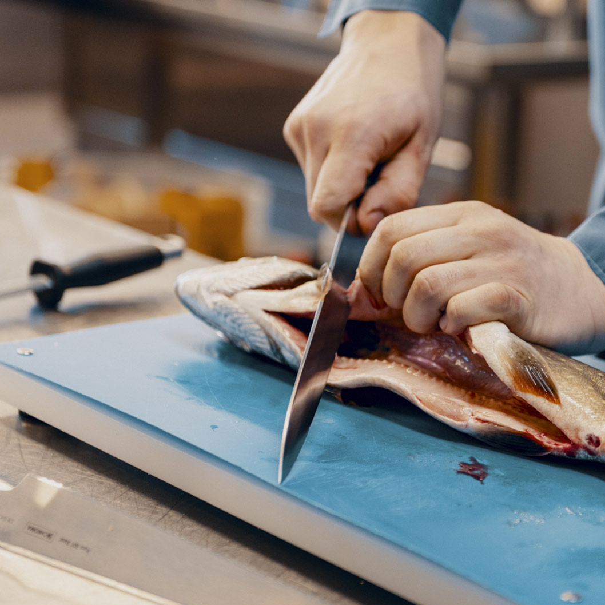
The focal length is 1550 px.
depth from camera for the fish at [535, 412]
Measure in cm. Reply in plain English.
105.8 centimeters.
Please give distance of the blue cutting board at [450, 506] from the knife at [320, 341]. Measure in cm. Reply in plain English.
The distance is about 17.7 centimeters.
how far away is the knife at [320, 341] from the camera in this shot
Measure in cm. Reply in plain English.
Around 102.4 centimeters.
